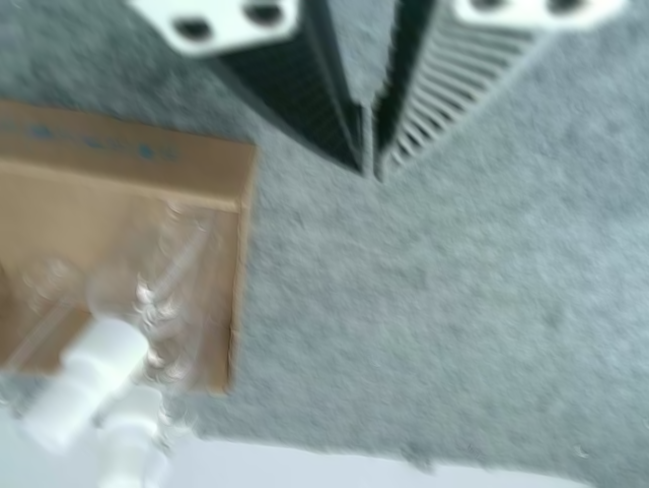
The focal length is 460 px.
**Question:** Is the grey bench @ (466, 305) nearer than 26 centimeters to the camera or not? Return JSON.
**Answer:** {"estimate": false}

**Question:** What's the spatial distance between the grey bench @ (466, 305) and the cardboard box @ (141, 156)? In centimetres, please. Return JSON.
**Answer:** {"estimate_cm": 24.9}

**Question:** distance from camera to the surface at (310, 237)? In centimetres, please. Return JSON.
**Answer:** {"estimate_cm": 30.3}

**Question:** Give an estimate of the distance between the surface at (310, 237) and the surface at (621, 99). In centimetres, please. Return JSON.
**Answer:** {"estimate_cm": 19.2}

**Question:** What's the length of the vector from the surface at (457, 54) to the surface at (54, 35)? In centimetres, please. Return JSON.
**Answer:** {"estimate_cm": 21.5}

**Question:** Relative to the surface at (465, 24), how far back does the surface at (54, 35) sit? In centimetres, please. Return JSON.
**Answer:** {"estimate_cm": 14.1}

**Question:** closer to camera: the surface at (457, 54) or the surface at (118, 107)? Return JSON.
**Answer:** {"estimate": "surface at (457, 54)"}

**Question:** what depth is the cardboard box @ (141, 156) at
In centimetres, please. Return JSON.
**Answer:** {"estimate_cm": 21.9}

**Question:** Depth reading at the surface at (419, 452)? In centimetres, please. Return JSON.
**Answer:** {"estimate_cm": 50.7}

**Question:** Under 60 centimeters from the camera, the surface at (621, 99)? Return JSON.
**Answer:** {"estimate": true}

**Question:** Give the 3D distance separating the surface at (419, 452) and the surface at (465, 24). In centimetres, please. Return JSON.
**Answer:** {"estimate_cm": 51.3}

